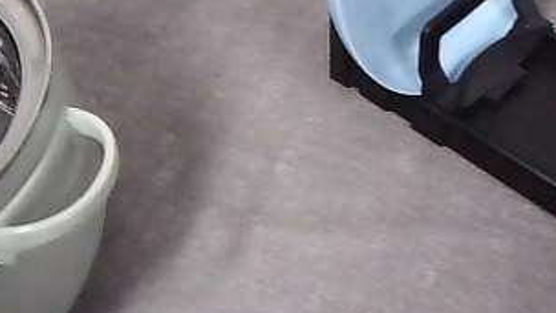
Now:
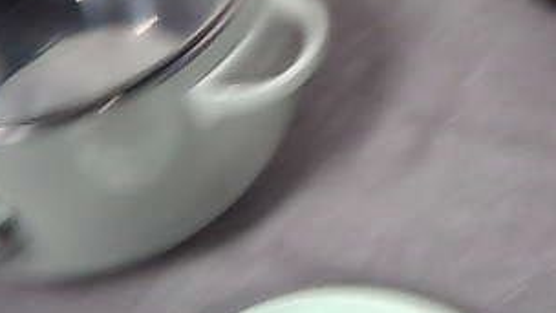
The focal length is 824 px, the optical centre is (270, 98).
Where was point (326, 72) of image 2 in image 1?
[138, 181]
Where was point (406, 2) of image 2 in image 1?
[211, 99]
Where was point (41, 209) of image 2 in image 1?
out of view
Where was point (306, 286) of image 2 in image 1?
out of view
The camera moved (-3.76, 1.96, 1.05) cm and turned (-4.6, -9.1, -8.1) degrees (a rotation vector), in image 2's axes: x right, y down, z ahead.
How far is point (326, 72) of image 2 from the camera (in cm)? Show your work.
In image 1: (138, 181)
Lens distortion: small
Without the rotation = (138, 181) rotated by (4.6, 9.1, 8.1) degrees = (264, 104)
Parallax in x = 264 - 326 = -62 px
Pixels from centre = 264 - 270 = -6 px
Depth = (focal length * move right - pixels from centre * move ahead) / parallax = (824 * (-3.76) - (-6) * 1.05) / (-62) = (-3098.24 - (-6.3)) / (-62) = -3091.94 / (-62) = 49.9 cm
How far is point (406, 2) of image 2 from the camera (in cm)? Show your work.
In image 1: (211, 99)
Lens distortion: small
Without the rotation = (211, 99) rotated by (4.6, 9.1, 8.1) degrees = (347, 34)
Parallax in x = 347 - 406 = -59 px
Pixels from centre = 347 - 270 = 77 px
Depth = (focal length * move right - pixels from centre * move ahead) / parallax = (824 * (-3.76) - 77 * 1.05) / (-59) = (-3098.24 - 80.85) / (-59) = -3179.09 / (-59) = 53.9 cm
